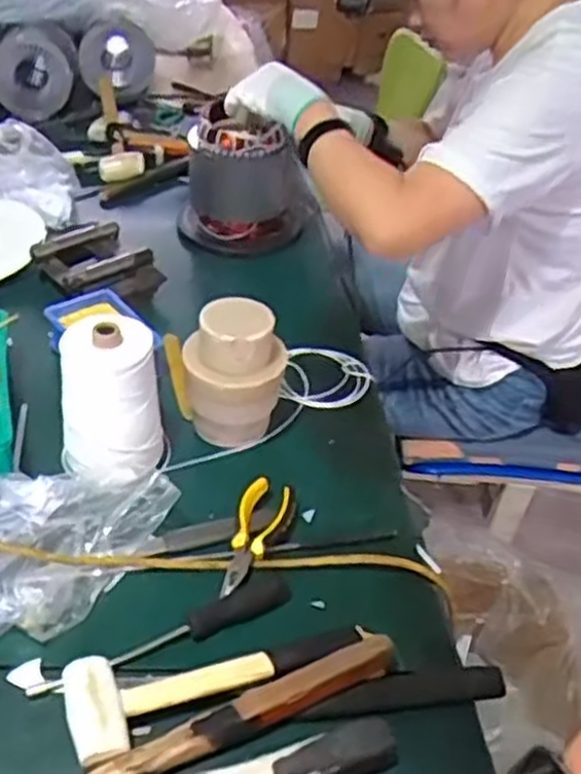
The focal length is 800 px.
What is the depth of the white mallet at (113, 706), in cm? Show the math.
Opposite edges: (74, 748), (266, 653)
Physical size parallel to the image plane ~ 17.6 cm
Size in the image = sqrt((266 - 74)**2 + (748 - 653)**2) = 214 px
Distance from the camera = focal length * physical size / size in the image = 800 * 17.6 / 214 = 65.8 cm
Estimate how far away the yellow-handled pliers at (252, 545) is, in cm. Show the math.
Opposite edges: (261, 477), (223, 598)
Physical size parallel to the image plane ~ 12.5 cm
Size in the image = sqrt((261 - 223)**2 + (598 - 477)**2) = 127 px
Distance from the camera = focal length * physical size / size in the image = 800 * 12.5 / 127 = 78.7 cm
